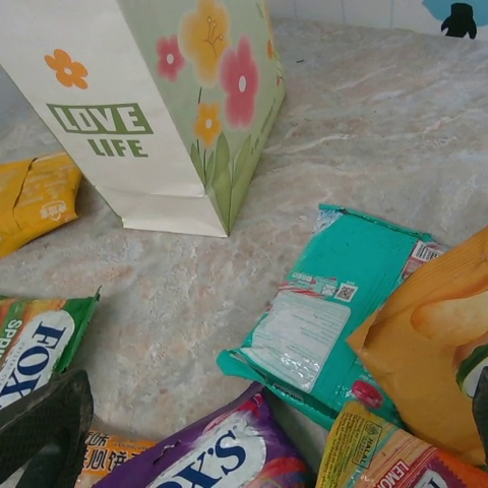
If the gripper moved right, as seen from its wrist camera, would that carry it toward the teal packet seen at <358, 254>?
Answer: yes
To line the teal packet seen at <358, 254> up horizontally with the purple packet seen at <234, 447> in the image, which way should it slide, right or left?
Answer: left
Trimming the picture strip by strip from its bottom, does the purple packet seen at <234, 447> survive longer than the teal packet seen at <358, 254>?
Answer: no
